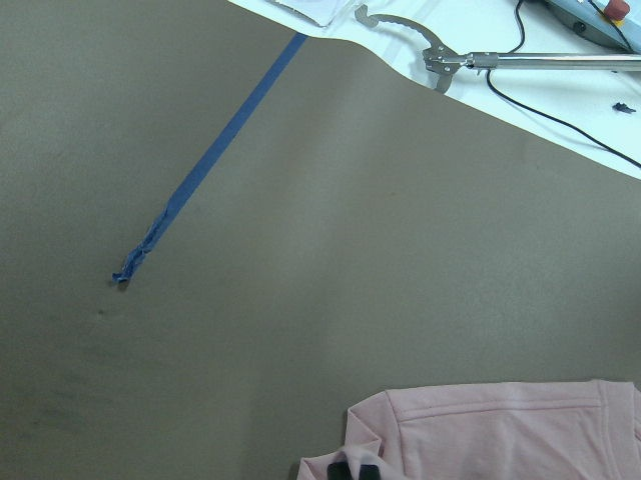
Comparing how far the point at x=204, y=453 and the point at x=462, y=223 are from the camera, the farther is the point at x=462, y=223.
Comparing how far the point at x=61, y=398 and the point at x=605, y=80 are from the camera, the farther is the point at x=605, y=80.
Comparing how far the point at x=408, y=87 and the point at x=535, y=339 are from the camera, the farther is the point at x=408, y=87.
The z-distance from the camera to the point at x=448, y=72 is fifty-three centimetres.
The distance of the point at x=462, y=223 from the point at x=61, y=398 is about twenty-six centimetres.
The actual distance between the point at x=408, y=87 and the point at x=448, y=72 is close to eighteen centimetres.
